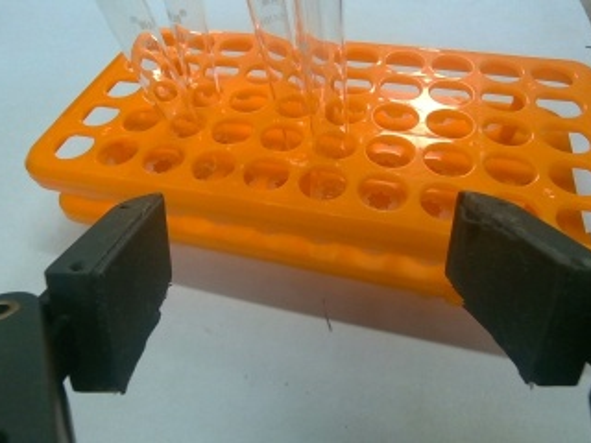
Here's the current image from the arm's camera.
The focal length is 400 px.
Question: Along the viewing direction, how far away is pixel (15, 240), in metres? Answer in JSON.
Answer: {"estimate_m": 0.20}

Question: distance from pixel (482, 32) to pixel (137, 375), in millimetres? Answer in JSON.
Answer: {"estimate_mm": 327}

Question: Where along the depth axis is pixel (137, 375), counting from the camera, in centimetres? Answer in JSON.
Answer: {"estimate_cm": 16}

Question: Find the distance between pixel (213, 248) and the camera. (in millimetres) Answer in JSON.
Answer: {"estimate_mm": 174}

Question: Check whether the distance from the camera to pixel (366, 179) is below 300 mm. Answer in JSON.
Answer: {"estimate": true}

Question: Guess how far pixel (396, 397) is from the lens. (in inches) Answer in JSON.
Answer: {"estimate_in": 6}

